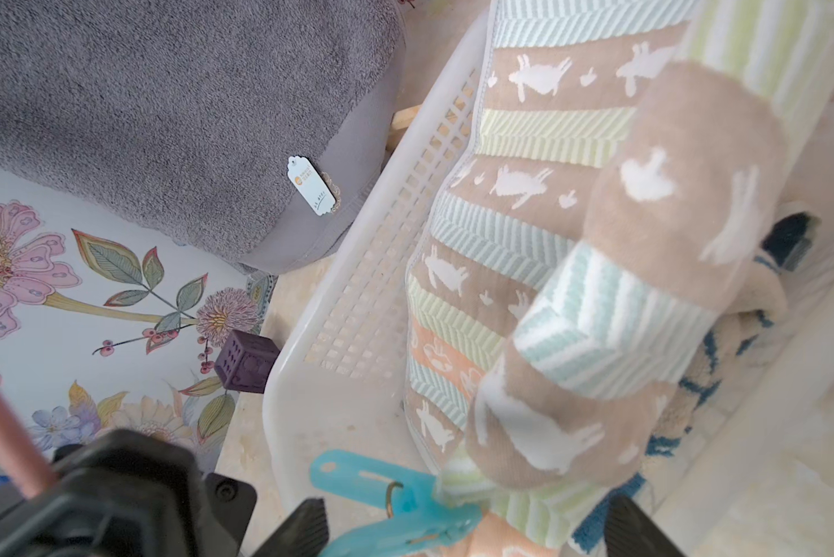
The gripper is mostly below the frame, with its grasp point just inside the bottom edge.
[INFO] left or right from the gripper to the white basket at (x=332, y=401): Left
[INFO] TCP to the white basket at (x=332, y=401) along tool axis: 18.6 centimeters
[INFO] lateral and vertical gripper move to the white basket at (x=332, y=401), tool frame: 11.2 centimeters left / 11.6 centimeters down
